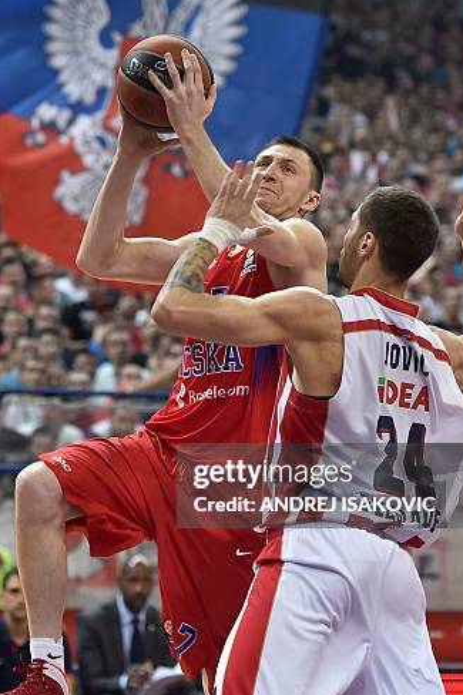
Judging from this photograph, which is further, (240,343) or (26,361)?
(26,361)

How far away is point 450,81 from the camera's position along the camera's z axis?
143 ft

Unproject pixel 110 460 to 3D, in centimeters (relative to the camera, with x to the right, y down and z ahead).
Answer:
(-41, 39, 1054)

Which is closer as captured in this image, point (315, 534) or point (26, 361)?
point (315, 534)

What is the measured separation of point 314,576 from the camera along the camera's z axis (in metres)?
8.66

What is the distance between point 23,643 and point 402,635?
7572mm

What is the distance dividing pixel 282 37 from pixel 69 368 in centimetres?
280

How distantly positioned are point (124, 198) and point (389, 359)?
1968 mm

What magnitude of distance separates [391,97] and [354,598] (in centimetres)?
3239

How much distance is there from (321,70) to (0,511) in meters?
26.2

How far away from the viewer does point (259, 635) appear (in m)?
8.55

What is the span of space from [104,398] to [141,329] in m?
5.06

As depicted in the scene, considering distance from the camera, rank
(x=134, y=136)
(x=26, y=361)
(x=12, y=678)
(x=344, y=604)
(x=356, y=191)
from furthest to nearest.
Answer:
(x=356, y=191), (x=26, y=361), (x=12, y=678), (x=134, y=136), (x=344, y=604)

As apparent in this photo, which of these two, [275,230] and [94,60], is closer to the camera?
[275,230]

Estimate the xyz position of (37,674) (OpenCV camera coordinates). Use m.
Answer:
(-0.64, 1.08, 10.24)

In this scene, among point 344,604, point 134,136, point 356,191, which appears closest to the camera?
point 344,604

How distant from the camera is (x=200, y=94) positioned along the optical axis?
376 inches

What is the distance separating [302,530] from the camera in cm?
886

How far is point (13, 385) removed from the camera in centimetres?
1972

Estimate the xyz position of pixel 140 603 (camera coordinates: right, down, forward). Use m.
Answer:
(-0.50, 1.40, 16.90)

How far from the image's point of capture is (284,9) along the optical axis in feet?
72.6

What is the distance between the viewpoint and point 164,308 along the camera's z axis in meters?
8.66

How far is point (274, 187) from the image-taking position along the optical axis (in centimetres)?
1113
